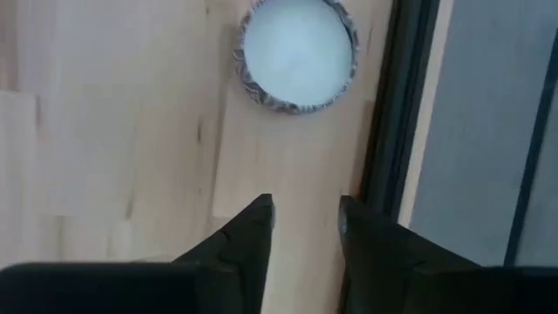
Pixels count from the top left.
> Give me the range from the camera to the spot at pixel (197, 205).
16.7 cm
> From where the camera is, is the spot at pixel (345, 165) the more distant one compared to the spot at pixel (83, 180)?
yes
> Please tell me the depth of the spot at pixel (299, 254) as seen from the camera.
18.6 cm
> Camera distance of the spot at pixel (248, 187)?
17.3 cm
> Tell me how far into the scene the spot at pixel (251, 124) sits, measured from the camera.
16.9 cm
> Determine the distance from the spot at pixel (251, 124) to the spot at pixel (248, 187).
3.8 cm
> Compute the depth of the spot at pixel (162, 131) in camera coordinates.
15.8 cm
